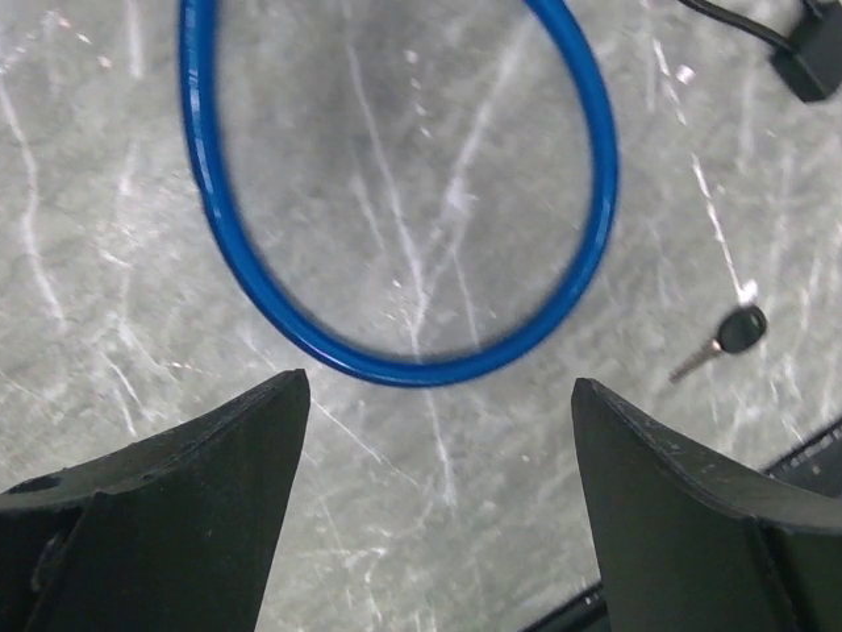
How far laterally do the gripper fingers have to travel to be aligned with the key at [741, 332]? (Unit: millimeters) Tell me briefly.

Probably 162 millimetres to the right.

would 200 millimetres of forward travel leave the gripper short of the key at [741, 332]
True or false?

False.

